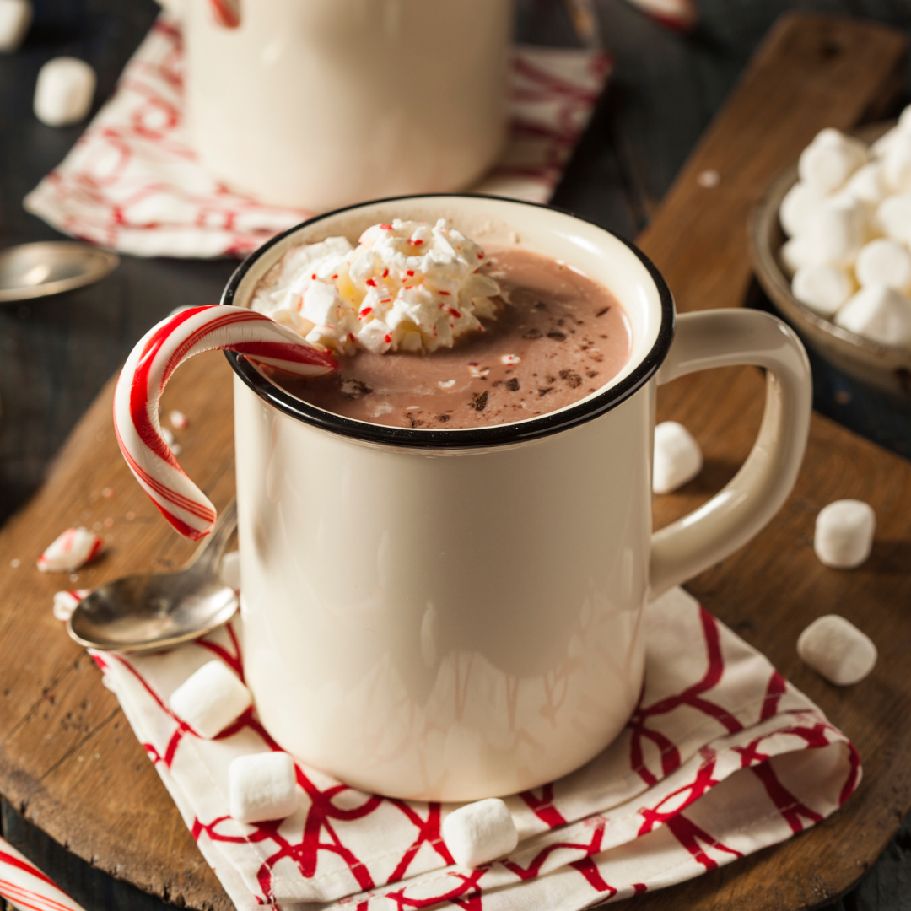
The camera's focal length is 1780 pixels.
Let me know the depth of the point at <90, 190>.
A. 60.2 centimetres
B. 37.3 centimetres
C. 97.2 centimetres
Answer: A
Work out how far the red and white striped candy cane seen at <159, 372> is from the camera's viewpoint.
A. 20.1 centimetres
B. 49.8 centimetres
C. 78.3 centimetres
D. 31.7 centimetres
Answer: D
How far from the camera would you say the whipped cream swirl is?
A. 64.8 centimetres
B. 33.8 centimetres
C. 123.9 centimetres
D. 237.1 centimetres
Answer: B
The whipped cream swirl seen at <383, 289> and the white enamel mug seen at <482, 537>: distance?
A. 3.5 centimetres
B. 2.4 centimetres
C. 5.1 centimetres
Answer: C
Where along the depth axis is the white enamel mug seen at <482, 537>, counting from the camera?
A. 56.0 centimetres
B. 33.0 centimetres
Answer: B
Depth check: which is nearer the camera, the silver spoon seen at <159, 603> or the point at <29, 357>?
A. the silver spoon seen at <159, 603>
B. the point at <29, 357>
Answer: A
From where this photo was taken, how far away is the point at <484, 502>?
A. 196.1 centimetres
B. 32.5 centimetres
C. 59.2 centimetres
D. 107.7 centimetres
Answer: B
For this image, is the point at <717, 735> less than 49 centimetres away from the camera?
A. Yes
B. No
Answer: A
